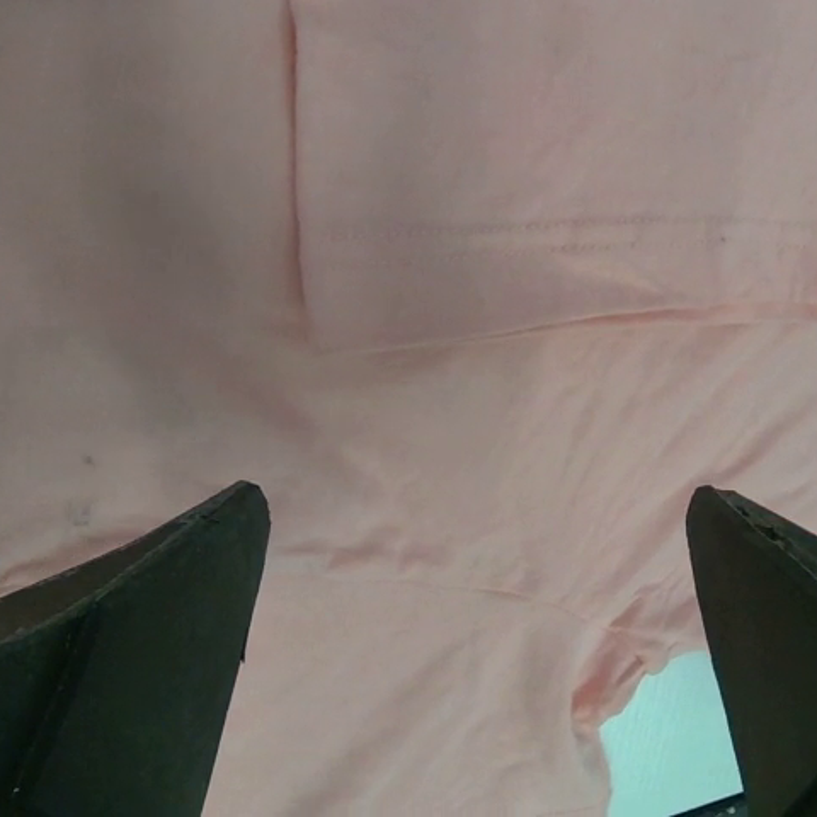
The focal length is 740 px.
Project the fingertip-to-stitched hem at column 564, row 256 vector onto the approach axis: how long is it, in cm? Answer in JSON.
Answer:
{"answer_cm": 7.9}
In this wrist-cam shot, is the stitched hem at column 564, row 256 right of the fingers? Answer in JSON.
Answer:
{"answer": true}
